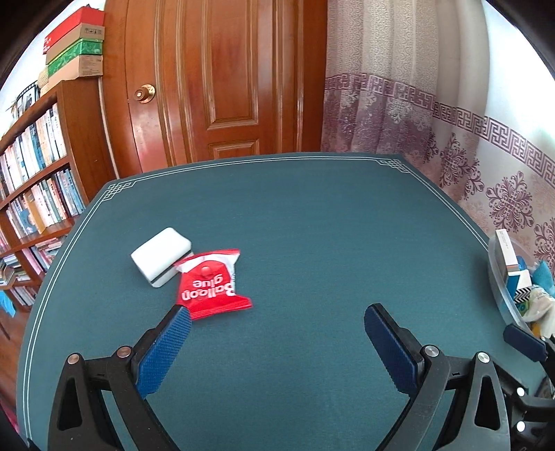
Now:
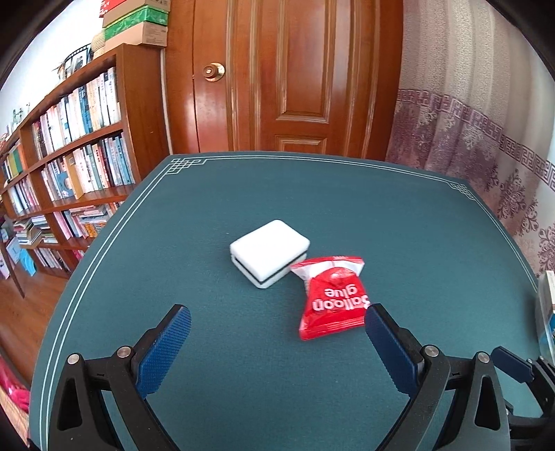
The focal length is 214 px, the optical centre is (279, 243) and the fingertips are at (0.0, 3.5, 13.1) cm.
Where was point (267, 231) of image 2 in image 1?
[158, 238]
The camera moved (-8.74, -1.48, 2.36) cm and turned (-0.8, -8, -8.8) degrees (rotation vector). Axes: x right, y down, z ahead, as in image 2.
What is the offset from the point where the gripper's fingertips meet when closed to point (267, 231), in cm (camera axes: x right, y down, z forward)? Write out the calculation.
Same point in image 1: (158, 238)
Lens distortion: too large to triangulate
Depth by eye ≈ 20.0 cm
Right of the camera = (x - centre x) * depth / focal length = (267 - 279) * 20.0 / 214 = -1.1 cm
Down from the camera = (y - centre y) * depth / focal length = (231 - 243) * 20.0 / 214 = -1.1 cm
From the fingertips = (right, down, depth) - fingertips = (-1.1, -1.1, 20.0) - (0.0, 3.5, 13.1) = (-1.1, -4.6, 6.9) cm
If I closed now, would that point be between the fingertips? no
